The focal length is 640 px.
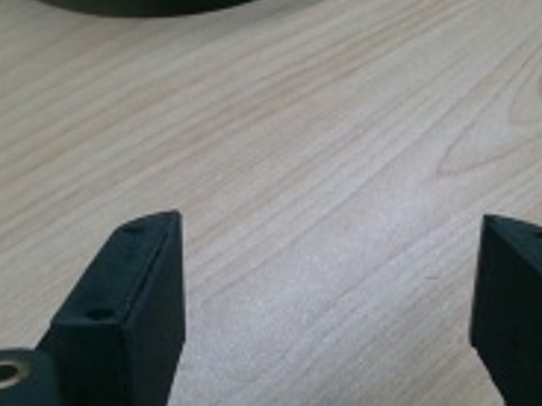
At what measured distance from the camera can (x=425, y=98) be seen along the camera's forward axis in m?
0.192

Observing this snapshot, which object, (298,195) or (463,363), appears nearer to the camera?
(463,363)

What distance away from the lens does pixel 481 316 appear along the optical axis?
0.099 meters

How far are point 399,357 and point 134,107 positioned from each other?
107 mm

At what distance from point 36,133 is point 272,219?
0.075 meters

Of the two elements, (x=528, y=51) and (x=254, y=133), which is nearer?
(x=254, y=133)

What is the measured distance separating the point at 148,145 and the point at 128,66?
0.122 ft

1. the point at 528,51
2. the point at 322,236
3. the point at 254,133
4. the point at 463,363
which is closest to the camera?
the point at 463,363

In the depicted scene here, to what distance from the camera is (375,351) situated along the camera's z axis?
0.459 feet

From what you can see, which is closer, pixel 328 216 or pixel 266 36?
pixel 328 216

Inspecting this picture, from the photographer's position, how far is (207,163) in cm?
17.7

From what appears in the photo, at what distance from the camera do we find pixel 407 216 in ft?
0.537

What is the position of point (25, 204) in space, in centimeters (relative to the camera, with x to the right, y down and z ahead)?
(-6.5, 0.0, 16.8)

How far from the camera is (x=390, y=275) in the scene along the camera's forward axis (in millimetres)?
152

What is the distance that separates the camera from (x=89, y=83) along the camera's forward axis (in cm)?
19.9

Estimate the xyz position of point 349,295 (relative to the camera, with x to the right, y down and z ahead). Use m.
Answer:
(0.018, 0.022, 0.149)

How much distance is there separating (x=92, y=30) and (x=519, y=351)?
6.98 inches

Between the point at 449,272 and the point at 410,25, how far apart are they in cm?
9.8

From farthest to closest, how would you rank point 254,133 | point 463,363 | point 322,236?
1. point 254,133
2. point 322,236
3. point 463,363

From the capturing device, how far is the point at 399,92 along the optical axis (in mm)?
194

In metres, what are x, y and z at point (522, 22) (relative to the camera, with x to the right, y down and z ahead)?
(0.084, -0.060, 0.215)

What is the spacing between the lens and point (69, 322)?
0.229ft
